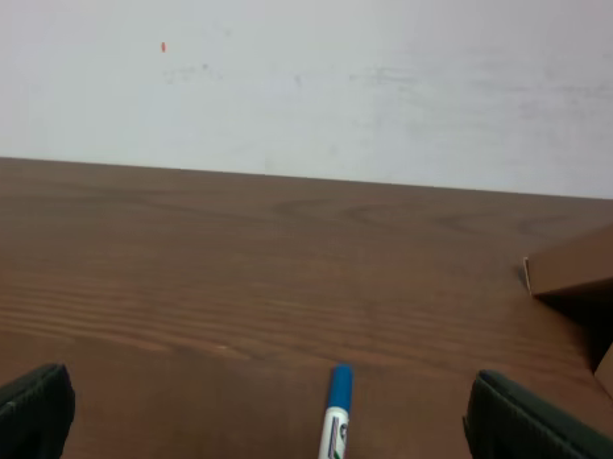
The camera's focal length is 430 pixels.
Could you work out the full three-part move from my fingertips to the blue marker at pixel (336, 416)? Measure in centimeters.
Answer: Right: 4.4cm; down: 14.6cm; forward: 12.1cm.
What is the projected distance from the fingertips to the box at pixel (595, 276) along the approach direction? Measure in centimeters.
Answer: ~20.4cm.
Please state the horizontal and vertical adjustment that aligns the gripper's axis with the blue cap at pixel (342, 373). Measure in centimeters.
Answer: Right: 5.3cm; down: 14.9cm.
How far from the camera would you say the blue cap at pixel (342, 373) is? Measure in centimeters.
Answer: ~30.6cm.
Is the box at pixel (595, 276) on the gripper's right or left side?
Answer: Right.
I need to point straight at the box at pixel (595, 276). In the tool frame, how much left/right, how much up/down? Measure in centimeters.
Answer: Right: 24.7cm; down: 9.4cm.
